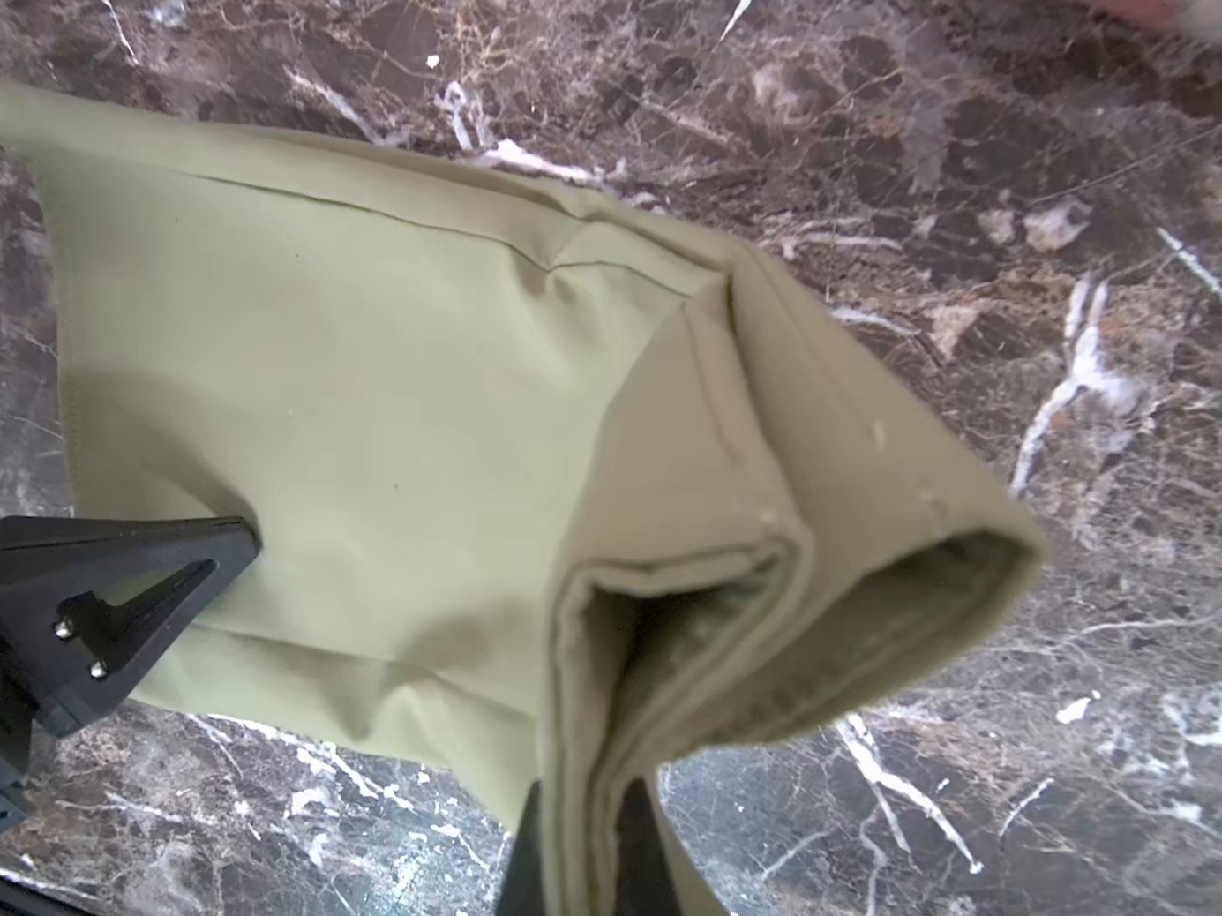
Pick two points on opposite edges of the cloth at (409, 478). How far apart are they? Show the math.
Actual size ~ 25.6 cm
Endpoints: (242, 718), (607, 196)
Size in pixels = sqrt((607 - 242)**2 + (718 - 196)**2) = 637 px
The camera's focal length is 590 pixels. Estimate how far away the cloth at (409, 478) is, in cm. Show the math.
Depth = focal length * actual size / size in pixels = 590 * 25.6 / 637 = 23.7 cm
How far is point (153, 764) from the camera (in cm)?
29.9
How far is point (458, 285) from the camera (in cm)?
20.3
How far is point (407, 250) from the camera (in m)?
0.20
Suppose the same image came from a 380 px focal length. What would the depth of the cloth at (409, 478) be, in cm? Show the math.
Depth = focal length * actual size / size in pixels = 380 * 25.6 / 637 = 15.3 cm
